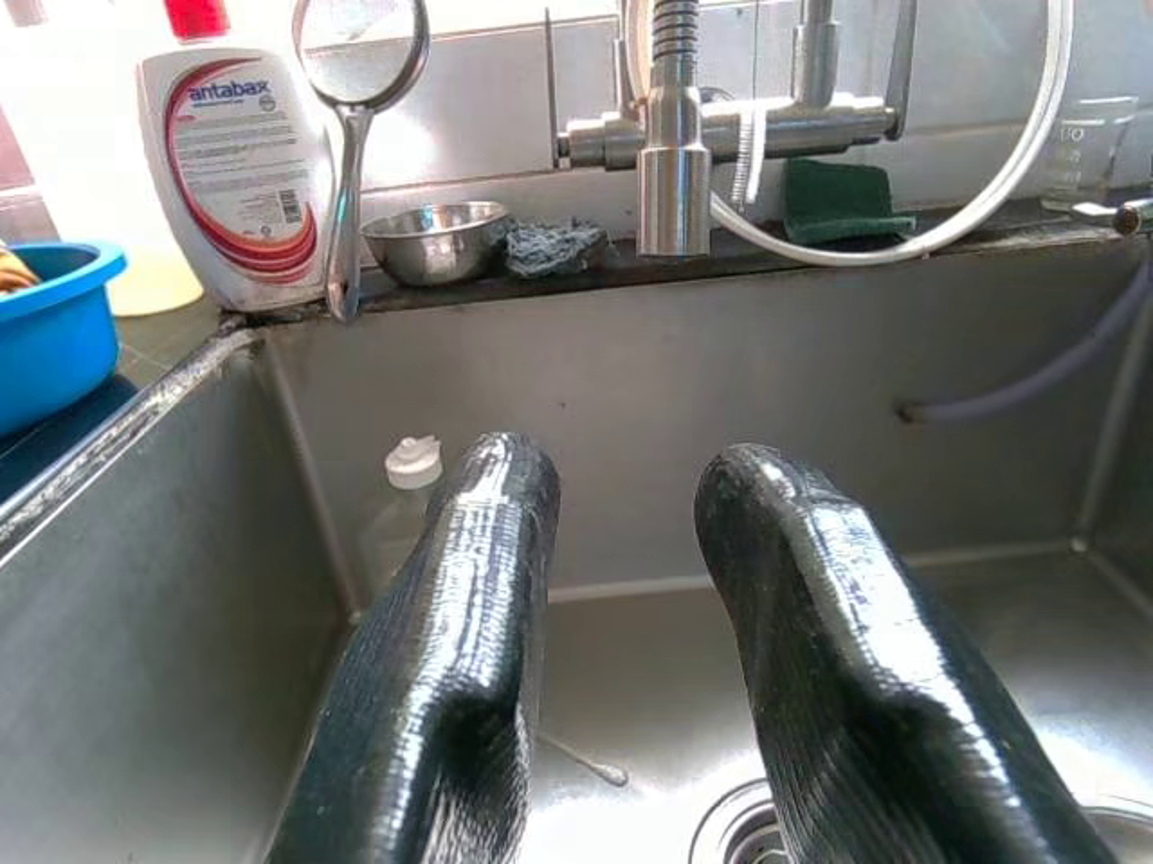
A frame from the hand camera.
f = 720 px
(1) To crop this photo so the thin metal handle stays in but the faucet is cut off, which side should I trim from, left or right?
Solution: right
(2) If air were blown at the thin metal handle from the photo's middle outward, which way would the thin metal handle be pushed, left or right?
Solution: left
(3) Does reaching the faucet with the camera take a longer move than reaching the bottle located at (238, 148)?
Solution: no
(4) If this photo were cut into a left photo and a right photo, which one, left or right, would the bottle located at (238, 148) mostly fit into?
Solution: left
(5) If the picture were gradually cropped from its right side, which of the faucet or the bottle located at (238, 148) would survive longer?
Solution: the bottle
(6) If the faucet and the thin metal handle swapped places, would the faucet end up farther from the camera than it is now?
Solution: yes
